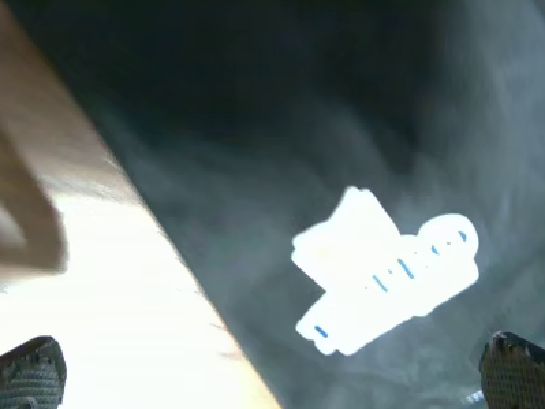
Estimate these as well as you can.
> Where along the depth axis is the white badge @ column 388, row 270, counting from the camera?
~152 mm
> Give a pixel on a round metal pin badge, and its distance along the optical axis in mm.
not visible
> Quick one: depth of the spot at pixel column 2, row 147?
~97 mm
